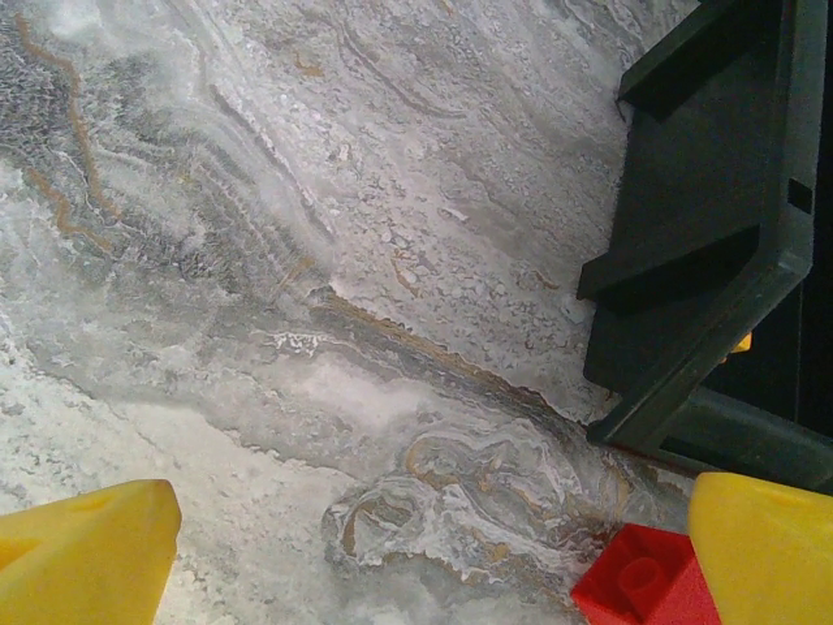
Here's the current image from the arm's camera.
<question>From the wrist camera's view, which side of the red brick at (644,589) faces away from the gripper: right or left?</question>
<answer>right</answer>
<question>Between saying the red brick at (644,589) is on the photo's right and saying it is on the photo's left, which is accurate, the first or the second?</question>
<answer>the first</answer>
